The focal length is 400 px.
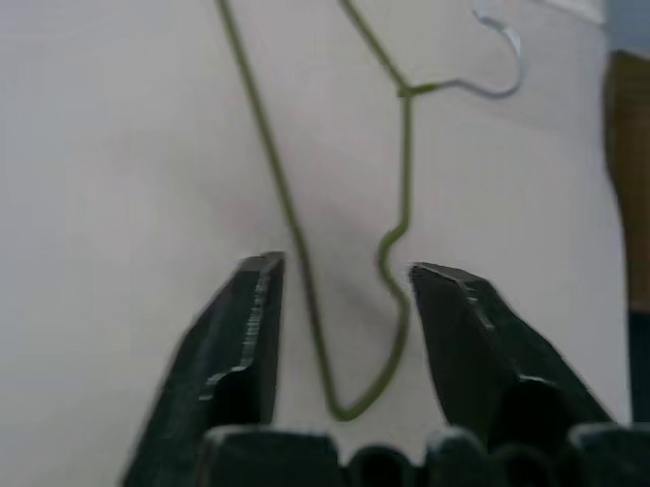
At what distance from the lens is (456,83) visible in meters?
0.222

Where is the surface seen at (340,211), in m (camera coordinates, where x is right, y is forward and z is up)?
(0.008, 0.179, 0.013)

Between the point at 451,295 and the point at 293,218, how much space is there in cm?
10.1

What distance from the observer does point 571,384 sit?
6.1 cm

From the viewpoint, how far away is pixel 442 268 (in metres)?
0.094

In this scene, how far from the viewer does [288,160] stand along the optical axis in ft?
0.582

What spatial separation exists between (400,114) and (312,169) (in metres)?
0.061

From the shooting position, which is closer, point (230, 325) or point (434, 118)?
point (230, 325)

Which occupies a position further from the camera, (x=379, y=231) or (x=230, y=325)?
(x=379, y=231)

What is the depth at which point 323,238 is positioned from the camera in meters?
0.173

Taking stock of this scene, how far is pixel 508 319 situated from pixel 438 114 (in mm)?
168

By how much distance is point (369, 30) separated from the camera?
0.210m

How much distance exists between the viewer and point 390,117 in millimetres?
203

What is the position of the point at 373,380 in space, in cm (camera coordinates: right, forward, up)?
(2.0, 16.4, -5.7)

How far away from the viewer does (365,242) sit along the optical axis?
17.9cm
